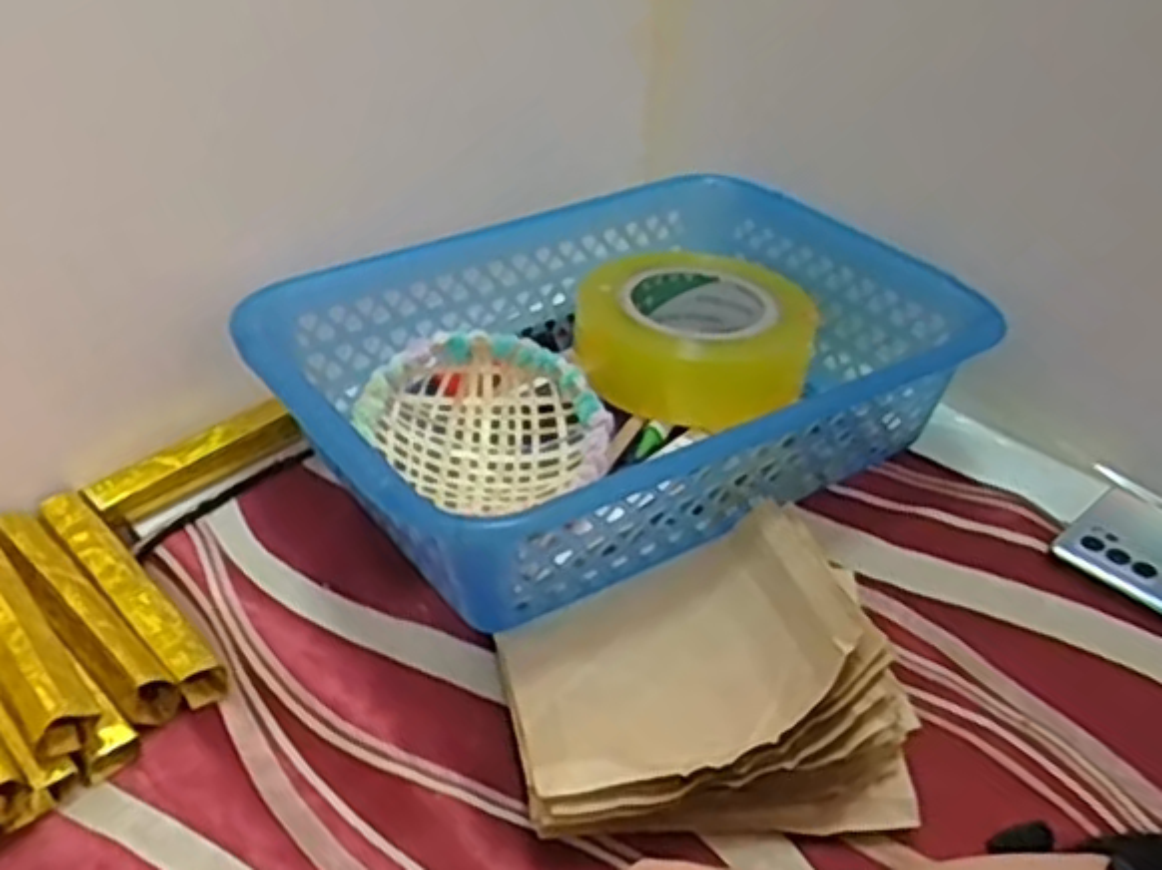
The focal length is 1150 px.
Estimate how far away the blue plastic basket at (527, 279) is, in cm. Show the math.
Endpoints: (399, 550), (978, 292)
Real size ≈ 32.3 cm
Apparent size = √((978 − 399)² + (550 − 292)²) = 634 px
Depth = focal length × real size ÷ apparent size = 1150 × 32.3 ÷ 634 = 58.6 cm
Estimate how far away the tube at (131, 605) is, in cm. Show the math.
Endpoints: (55, 495), (218, 698)
Real size ≈ 11.5 cm
Apparent size = √((218 − 55)² + (698 − 495)²) = 260 px
Depth = focal length × real size ÷ apparent size = 1150 × 11.5 ÷ 260 = 50.9 cm
